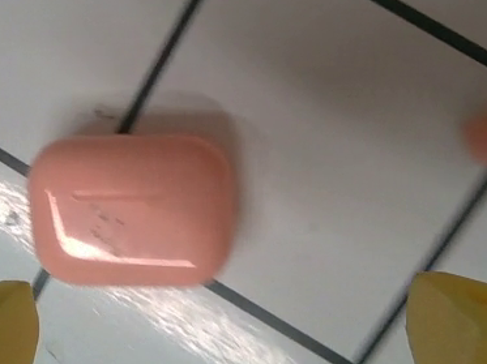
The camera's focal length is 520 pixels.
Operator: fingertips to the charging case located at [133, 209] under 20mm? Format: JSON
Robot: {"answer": false}
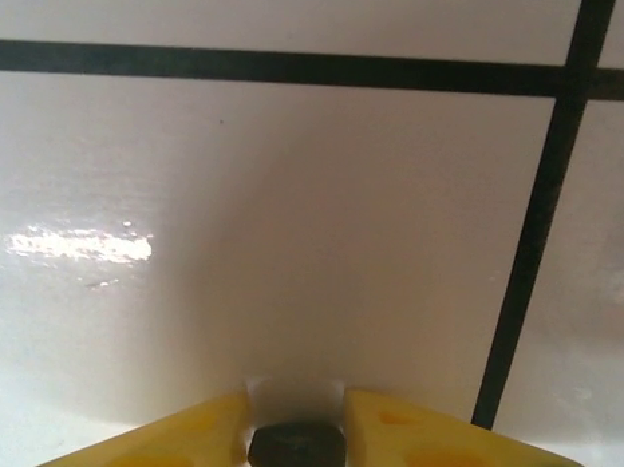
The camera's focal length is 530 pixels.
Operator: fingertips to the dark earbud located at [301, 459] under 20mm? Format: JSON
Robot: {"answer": true}
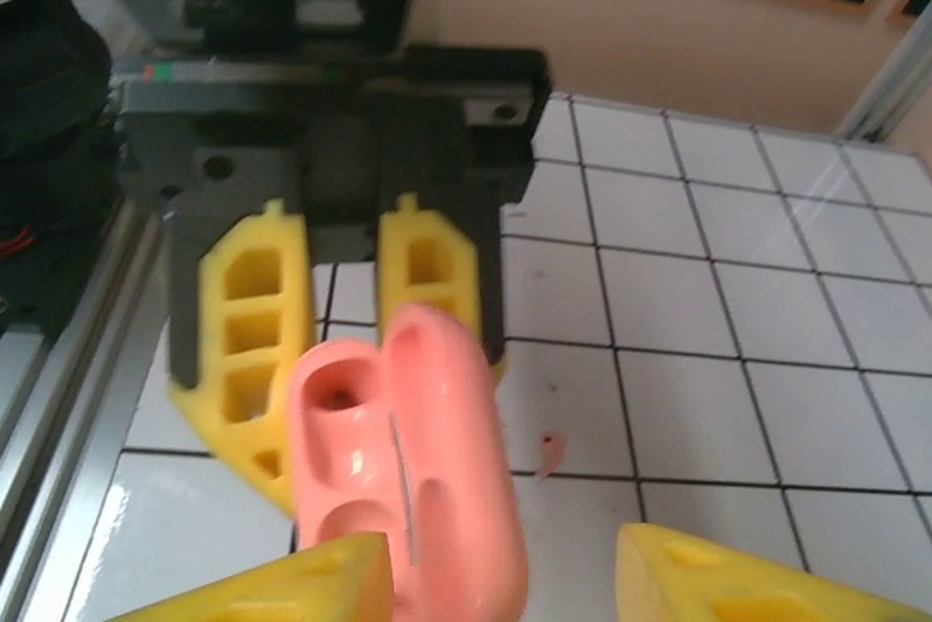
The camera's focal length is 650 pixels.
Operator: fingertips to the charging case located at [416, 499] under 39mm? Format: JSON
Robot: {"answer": true}
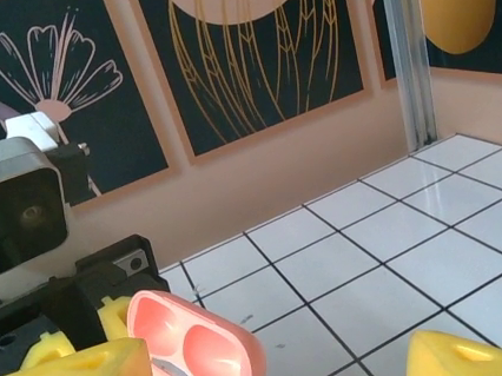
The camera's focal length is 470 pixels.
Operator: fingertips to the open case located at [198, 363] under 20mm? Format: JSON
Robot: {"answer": false}
